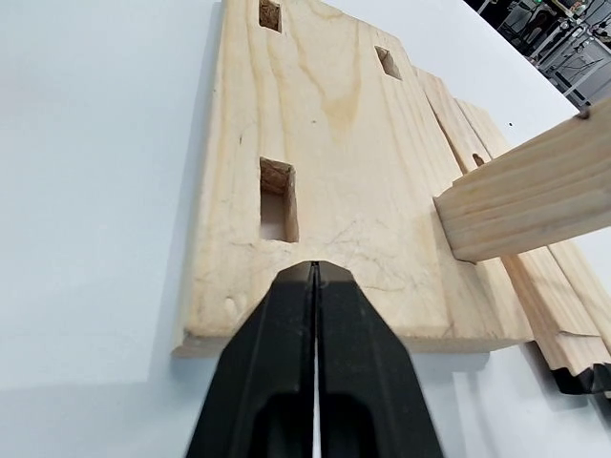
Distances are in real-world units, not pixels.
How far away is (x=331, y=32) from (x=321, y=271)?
0.595ft

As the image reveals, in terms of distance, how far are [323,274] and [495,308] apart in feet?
0.29

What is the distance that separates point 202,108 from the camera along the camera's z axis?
149mm

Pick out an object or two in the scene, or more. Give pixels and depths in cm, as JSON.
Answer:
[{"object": "slotted seat board", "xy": [325, 125], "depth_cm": 14.1}]

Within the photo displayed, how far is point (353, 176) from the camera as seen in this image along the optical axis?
13.2 centimetres

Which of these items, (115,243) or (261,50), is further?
(261,50)

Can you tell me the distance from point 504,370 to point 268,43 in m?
0.21

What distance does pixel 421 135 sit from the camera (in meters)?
0.18

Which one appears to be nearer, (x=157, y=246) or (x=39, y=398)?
(x=39, y=398)

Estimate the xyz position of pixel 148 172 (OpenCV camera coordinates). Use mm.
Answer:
(-67, -32, 118)

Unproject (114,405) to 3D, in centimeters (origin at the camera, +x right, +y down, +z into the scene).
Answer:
(-5.5, 4.3, 8.0)

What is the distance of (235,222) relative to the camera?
0.10 metres

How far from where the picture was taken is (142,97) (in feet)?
0.44

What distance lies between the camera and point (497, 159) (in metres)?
0.13

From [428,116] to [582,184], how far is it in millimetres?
109

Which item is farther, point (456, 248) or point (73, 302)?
point (456, 248)

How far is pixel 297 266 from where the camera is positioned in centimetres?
9.4

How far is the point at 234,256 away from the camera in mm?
92
